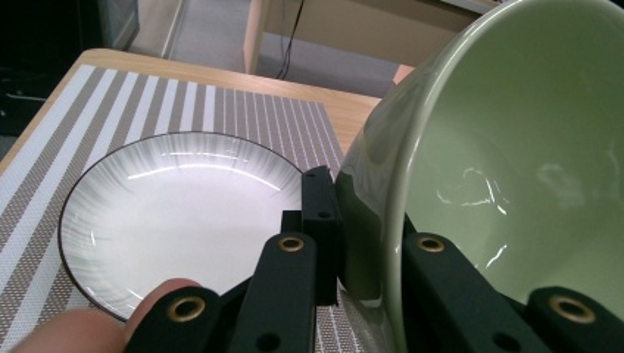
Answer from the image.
d(the plate at (177, 221), the striped placemat at (149, 103)) = 6.7 in
d(the surface at (239, 264), the surface at (103, 278)) = 3.3 in
d(the surface at (418, 240), the surface at (551, 61)) = 3.9 in
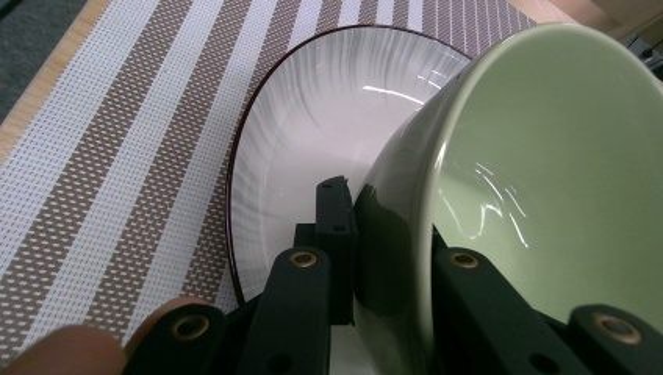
d(the surface at (574, 266), the surface at (69, 91)) = 8.8 in
d(the surface at (590, 192), the white plate at (313, 141)) = 5.2 in
d(the surface at (261, 252), the surface at (401, 66)) = 4.4 in
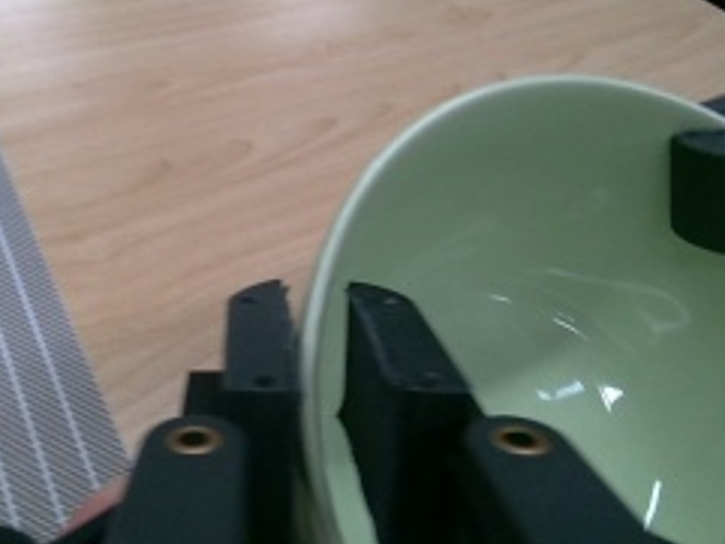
d(the pale green bowl at (588, 362), the surface at (148, 425)) = 5.3 in
d(the surface at (609, 290), the surface at (588, 326)) = 0.5 in
d(the surface at (455, 398), the surface at (585, 163)) = 2.9 in
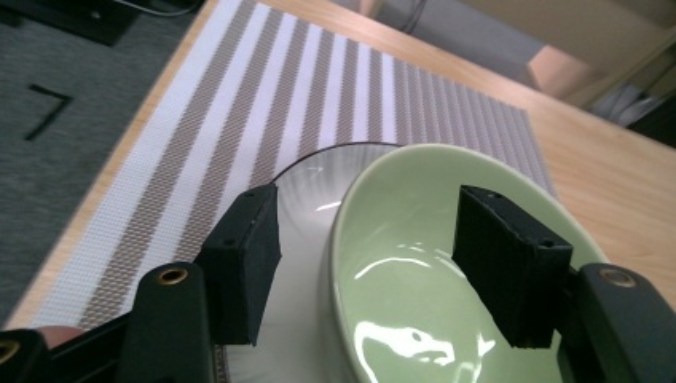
d(the plate at (308, 187), the surface at (504, 53)) = 90.8 in
d(the surface at (271, 104), the surface at (528, 63)) = 93.8 in
d(the surface at (375, 216), the surface at (190, 185)) = 3.7 in
